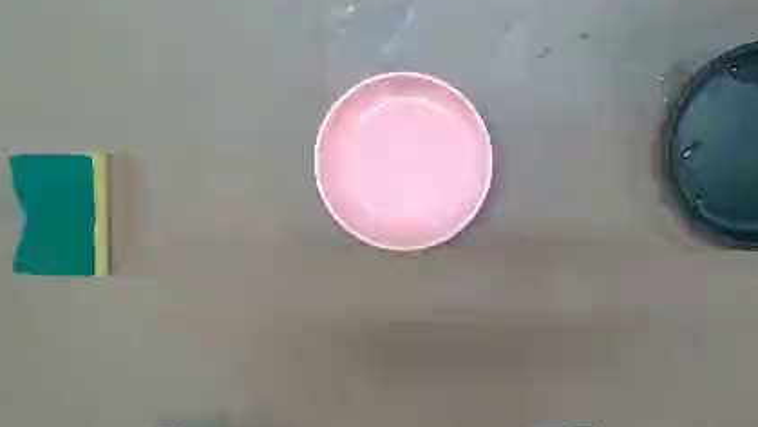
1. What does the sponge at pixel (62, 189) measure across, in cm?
6.9 cm
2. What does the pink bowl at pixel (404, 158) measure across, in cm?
13.5 cm
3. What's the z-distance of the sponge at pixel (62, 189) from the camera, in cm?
56.9 cm
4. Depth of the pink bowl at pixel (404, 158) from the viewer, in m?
0.568 m
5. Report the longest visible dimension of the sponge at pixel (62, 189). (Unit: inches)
3.9 in
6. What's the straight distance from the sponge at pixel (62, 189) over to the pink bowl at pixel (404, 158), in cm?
28.1 cm
